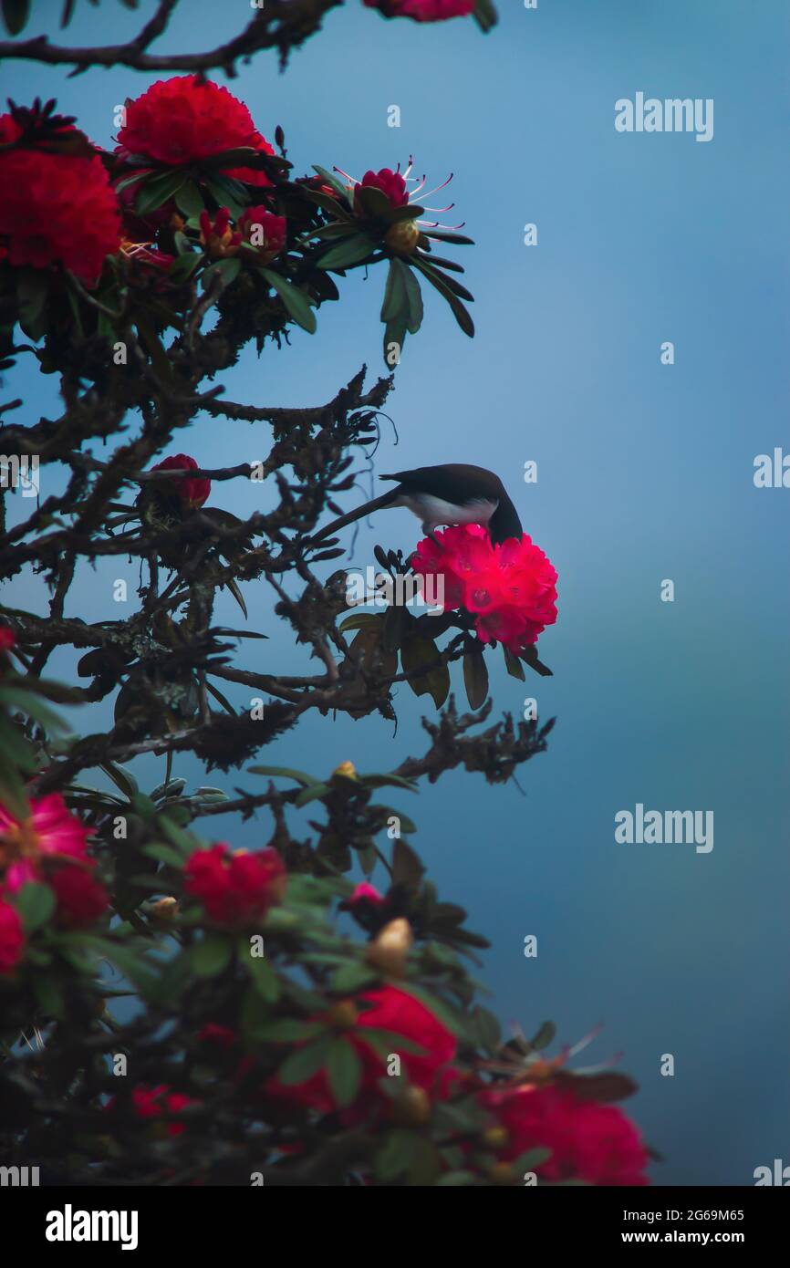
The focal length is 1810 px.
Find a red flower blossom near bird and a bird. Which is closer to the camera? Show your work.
Red flower blossom near bird: at (370, 1059), depth: about 106.6 cm
Bird: at (442, 501), depth: about 157.3 cm
Depths: 106.6 < 157.3
Closer to the camera: red flower blossom near bird
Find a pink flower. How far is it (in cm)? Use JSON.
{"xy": [569, 1135], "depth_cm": 107.7}
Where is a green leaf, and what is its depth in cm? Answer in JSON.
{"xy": [446, 296], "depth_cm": 147.6}
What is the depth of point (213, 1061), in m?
1.093
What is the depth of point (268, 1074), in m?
1.079
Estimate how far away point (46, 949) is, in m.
1.073
